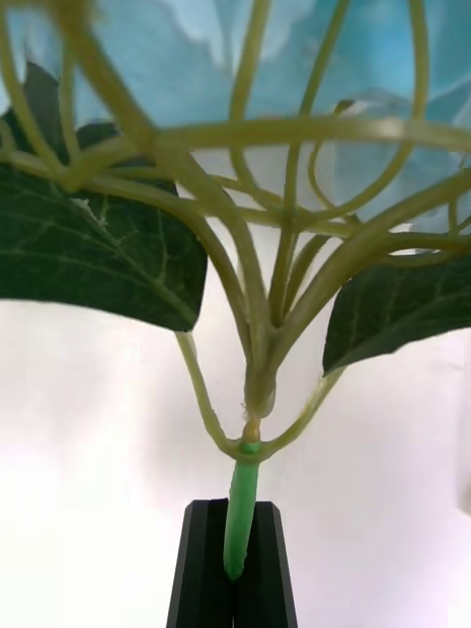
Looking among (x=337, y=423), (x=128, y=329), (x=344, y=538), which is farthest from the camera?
(x=344, y=538)

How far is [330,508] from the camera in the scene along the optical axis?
21.3 cm

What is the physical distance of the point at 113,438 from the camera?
6.78 inches

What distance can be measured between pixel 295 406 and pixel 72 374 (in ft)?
0.31

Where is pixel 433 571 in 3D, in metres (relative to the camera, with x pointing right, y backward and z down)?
(0.129, -0.256, 0.168)

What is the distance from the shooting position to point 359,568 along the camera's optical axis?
0.24 m

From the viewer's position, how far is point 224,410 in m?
0.17

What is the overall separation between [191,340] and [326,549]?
16.3 centimetres

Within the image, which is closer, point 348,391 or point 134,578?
point 348,391

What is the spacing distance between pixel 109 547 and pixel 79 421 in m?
0.09

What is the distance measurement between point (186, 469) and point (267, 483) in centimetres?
4.2

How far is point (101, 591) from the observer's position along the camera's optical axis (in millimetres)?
221

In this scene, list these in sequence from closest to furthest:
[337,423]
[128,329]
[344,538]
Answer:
[128,329] → [337,423] → [344,538]

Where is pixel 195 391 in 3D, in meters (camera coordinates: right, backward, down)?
(-0.017, -0.167, 0.033)

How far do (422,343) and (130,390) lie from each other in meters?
0.13

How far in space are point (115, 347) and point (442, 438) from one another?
165 mm

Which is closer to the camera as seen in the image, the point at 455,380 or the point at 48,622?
the point at 455,380

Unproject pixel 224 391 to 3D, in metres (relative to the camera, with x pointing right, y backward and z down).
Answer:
(-0.005, -0.169, 0.033)

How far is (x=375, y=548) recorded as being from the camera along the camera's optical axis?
0.773ft

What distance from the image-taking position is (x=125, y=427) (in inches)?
6.71

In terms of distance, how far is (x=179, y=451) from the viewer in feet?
0.59

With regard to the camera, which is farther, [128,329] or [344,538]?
[344,538]

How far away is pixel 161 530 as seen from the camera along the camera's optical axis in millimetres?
203
